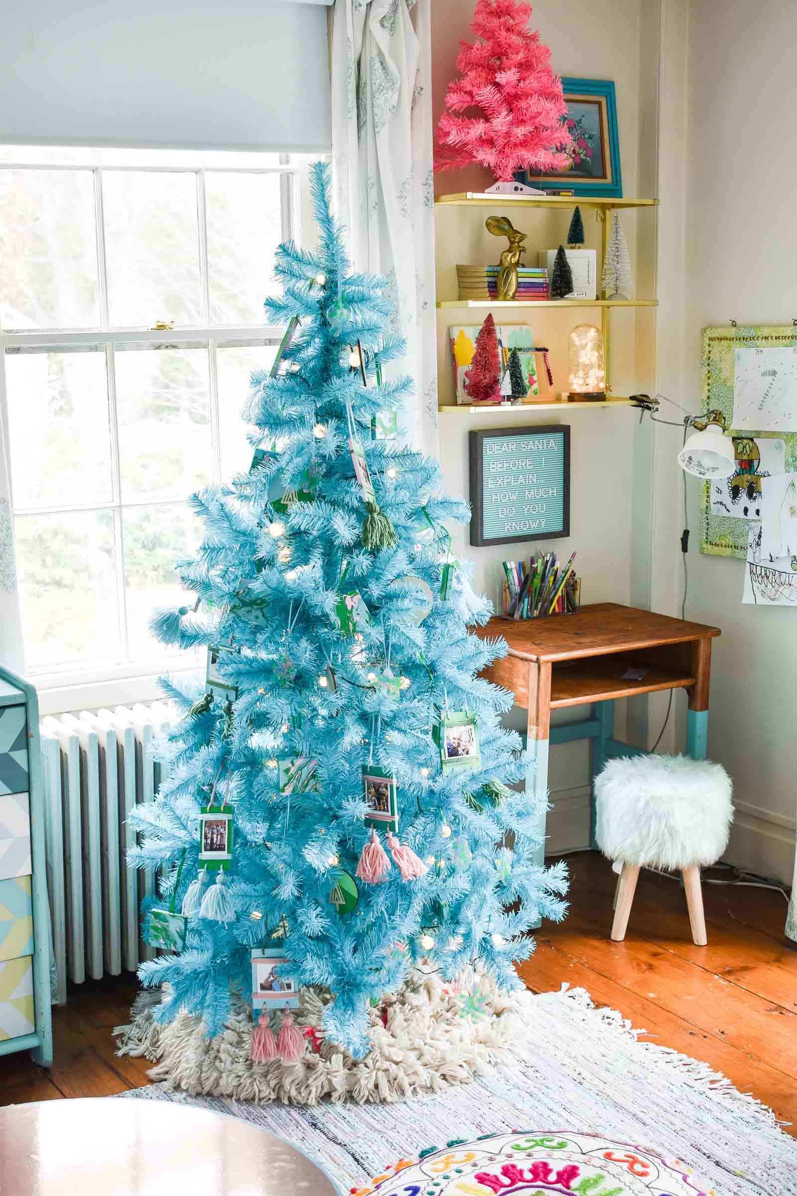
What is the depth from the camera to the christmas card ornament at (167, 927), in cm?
268.4
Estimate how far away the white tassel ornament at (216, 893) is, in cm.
251.0
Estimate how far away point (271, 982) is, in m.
2.549
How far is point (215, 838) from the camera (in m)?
2.537
